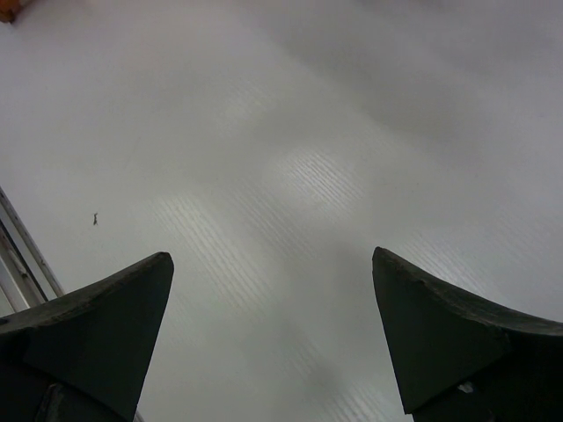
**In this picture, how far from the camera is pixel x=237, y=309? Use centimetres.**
29.3 centimetres

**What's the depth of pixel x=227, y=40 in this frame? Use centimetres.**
34.2 centimetres

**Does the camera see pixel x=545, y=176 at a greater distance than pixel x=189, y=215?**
nope

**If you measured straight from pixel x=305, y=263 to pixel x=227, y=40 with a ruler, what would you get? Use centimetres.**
23.1 centimetres

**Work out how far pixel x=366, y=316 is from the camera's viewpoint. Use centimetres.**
26.6 centimetres

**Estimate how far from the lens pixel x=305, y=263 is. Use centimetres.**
28.5 centimetres

